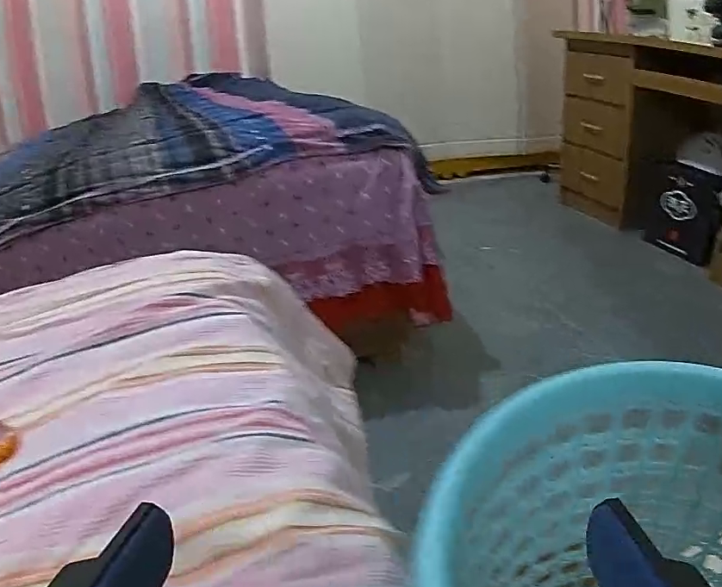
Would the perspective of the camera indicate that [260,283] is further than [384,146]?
No

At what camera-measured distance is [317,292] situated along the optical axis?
0.968 metres

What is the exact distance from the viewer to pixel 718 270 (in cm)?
142.8

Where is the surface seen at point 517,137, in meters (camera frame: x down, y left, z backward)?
(-0.811, -0.784, -2.566)

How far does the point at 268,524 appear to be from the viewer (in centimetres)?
19.3

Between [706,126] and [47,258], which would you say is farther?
[706,126]

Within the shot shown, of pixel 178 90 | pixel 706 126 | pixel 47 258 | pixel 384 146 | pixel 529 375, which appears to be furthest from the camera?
pixel 178 90

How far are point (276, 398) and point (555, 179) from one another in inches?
97.90

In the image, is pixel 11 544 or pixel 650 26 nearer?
pixel 11 544

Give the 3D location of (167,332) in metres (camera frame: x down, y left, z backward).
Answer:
(0.022, 0.124, -0.326)

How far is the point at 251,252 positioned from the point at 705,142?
5.414 ft

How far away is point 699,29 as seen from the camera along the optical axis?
1500 millimetres

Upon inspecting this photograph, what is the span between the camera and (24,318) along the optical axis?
1.189 ft

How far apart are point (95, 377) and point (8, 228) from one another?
665mm

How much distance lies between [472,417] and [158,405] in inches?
31.99

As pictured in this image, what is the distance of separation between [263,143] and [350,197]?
18.0 centimetres

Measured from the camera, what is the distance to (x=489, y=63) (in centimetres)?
236.7

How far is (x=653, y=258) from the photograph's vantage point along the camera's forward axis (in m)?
1.617

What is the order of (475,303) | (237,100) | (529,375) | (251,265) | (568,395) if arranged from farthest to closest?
(237,100), (475,303), (529,375), (251,265), (568,395)

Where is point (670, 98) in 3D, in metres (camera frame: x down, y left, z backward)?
(-0.752, -1.115, -1.628)

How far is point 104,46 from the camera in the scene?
2.298 m

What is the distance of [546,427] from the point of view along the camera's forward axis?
0.806 ft

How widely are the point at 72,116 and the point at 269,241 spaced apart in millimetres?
2165
